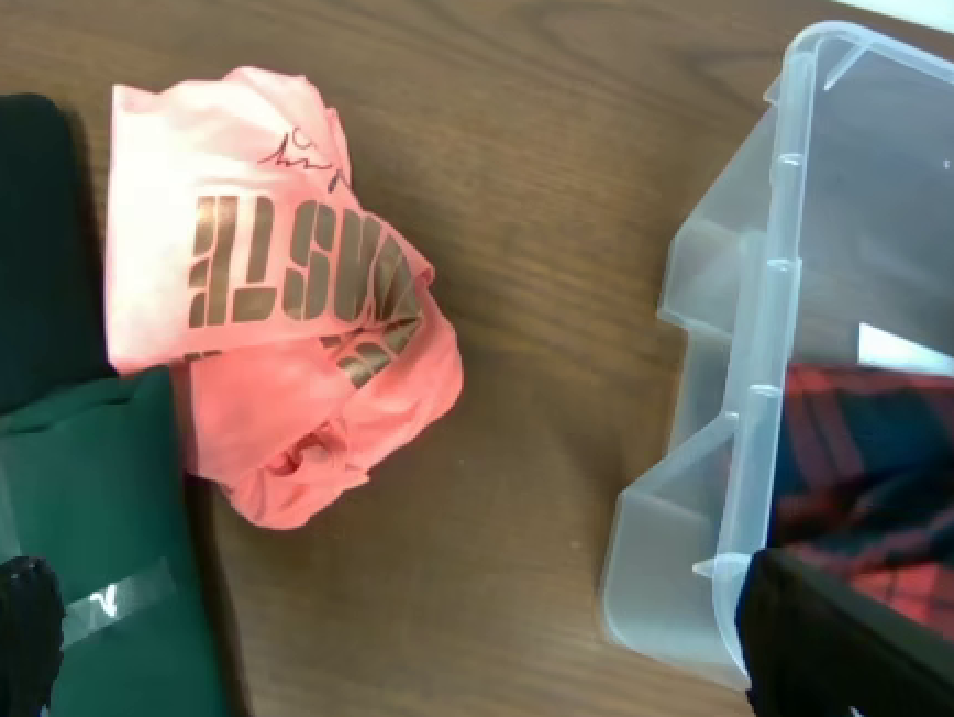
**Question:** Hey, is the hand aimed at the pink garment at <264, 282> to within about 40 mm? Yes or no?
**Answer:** no

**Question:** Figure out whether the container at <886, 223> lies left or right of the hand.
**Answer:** right

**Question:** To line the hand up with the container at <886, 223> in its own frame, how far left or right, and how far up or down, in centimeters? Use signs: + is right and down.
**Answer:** 24.8, 3.0

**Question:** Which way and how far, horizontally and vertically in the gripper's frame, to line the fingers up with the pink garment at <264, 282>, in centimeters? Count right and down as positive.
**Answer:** -5.1, 4.2

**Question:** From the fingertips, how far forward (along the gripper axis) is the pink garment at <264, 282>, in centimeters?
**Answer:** 21.8

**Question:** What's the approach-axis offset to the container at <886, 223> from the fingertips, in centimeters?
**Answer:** 26.7

